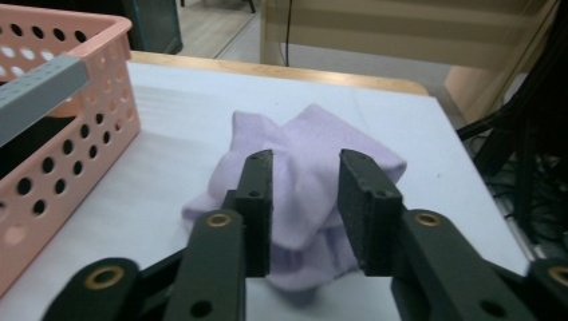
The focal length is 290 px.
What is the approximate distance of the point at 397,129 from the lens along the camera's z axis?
255 millimetres

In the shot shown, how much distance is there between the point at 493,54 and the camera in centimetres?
131.6

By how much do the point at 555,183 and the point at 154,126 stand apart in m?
1.326

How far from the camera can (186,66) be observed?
0.380 meters

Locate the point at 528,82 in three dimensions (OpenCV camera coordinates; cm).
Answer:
(83.8, -26.7, 98.9)

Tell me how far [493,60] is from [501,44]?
7.4 cm

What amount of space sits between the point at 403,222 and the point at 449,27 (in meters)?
1.516

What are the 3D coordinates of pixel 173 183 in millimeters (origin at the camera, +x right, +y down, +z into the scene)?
(-73, 16, 192)

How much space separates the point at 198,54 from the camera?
2122 mm

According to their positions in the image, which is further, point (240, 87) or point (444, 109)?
point (444, 109)

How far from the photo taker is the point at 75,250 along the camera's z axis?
15.2 cm

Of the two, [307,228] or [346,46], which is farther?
[346,46]

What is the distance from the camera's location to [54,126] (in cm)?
22.1

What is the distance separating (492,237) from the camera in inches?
6.78

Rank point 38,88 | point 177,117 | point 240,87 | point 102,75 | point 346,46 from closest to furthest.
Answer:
point 38,88
point 102,75
point 177,117
point 240,87
point 346,46

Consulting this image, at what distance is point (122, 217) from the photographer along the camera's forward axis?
0.170 meters

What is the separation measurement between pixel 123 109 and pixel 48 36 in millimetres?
69

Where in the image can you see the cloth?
(315, 134)
